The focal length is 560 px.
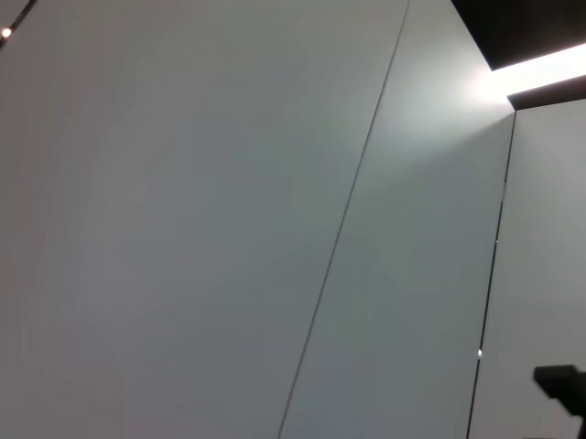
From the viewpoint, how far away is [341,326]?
0.64 m

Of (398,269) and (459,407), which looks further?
(459,407)

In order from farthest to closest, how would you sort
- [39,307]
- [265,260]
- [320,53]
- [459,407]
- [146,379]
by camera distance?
[459,407]
[320,53]
[265,260]
[146,379]
[39,307]

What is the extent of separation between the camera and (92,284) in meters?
0.41

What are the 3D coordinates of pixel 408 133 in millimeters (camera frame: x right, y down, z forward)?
(176, -128, 808)

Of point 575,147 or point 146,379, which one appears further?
point 575,147

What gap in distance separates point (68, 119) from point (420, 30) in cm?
61.7

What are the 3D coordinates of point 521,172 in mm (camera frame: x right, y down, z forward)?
(458, -97, 1099)

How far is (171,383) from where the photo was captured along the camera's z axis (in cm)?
45.7

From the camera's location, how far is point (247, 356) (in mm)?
522

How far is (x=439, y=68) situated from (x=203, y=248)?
0.59 metres

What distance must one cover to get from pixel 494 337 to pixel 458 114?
379 mm

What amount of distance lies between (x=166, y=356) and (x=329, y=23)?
0.43 metres

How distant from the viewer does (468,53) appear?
1013 millimetres

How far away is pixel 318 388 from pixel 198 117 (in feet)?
1.01

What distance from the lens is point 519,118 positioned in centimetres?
118.6

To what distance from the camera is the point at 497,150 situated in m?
1.09

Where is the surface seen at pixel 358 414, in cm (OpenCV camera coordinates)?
(8.2, 22.4, 64.9)

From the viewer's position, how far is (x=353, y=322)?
2.164 ft

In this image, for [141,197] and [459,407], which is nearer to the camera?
[141,197]

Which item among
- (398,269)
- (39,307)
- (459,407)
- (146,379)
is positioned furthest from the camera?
(459,407)

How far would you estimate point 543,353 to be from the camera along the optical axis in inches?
34.21

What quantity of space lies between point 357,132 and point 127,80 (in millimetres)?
327
